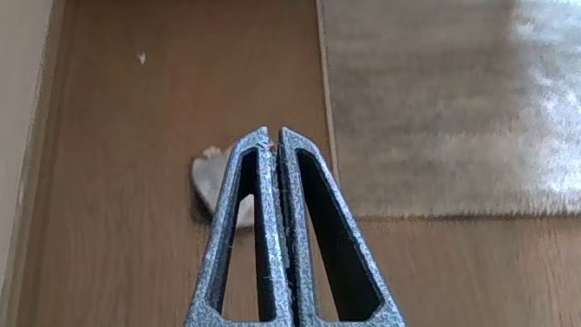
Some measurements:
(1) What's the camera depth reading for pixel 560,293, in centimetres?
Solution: 76.9
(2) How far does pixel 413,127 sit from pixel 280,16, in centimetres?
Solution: 28.2
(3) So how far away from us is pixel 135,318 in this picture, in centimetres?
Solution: 69.9
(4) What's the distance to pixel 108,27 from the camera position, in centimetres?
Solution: 89.8
